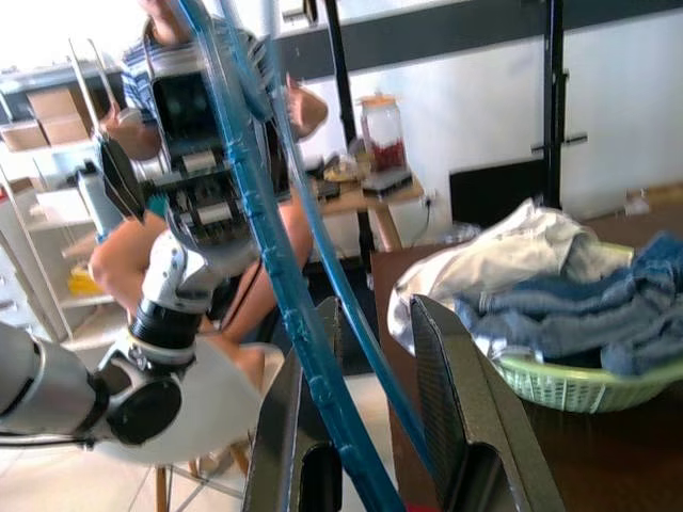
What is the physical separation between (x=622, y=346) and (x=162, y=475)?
106.3 cm

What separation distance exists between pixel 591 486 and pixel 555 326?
14.9cm

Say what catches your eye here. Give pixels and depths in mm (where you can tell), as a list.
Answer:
- person (253, 271)
- bar (280, 286): 78 mm

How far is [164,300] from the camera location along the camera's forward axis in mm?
355

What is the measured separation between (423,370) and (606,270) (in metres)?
0.583

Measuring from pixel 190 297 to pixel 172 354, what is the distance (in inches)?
2.44

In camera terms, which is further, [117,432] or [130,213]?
[117,432]

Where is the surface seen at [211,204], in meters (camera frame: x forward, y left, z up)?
(0.263, 0.081, 0.028)

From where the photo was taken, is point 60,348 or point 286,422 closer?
point 286,422

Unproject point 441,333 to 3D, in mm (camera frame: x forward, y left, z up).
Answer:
(84, -20, -17)

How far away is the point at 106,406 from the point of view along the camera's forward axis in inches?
13.84

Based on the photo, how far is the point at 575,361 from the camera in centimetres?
43.3

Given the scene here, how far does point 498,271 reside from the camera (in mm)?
573

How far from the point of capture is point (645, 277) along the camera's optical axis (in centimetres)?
40.7

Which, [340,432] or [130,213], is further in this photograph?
[130,213]

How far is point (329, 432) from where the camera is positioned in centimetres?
6.9

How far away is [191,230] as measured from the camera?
0.257m

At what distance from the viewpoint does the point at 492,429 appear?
2.58 inches
